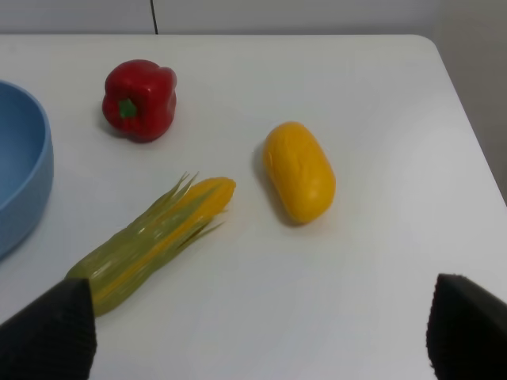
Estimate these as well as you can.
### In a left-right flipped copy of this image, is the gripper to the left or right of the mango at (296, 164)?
right

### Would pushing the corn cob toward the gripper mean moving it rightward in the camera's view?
yes

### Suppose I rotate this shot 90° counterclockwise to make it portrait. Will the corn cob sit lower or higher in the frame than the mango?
lower

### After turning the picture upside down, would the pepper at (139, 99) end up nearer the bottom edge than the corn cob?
yes

